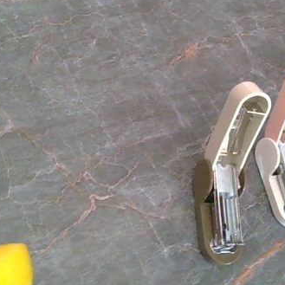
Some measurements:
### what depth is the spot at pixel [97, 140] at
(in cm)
22.5 cm.

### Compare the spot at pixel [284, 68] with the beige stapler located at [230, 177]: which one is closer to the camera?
The beige stapler located at [230, 177].

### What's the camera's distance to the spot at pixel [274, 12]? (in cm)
35.0 cm.

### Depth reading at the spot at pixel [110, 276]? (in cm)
19.3 cm.

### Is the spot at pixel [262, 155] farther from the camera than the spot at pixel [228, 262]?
Yes.

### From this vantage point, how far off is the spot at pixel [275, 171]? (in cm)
24.4 cm.

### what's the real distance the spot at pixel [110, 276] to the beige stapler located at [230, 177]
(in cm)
9.4 cm.

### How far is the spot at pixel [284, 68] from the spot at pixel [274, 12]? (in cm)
7.7 cm.

